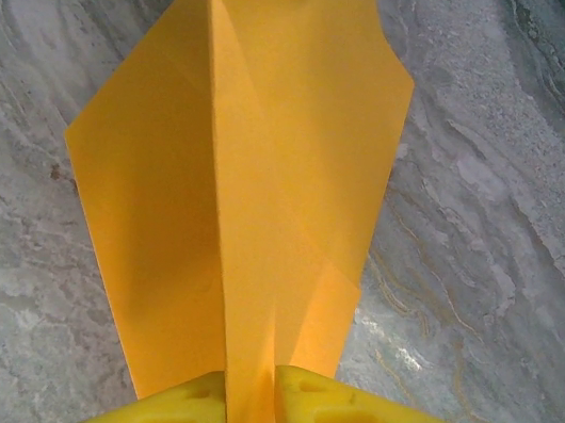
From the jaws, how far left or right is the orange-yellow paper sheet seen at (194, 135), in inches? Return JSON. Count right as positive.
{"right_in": -0.7}

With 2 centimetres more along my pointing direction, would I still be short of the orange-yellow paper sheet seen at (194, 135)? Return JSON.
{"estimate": true}

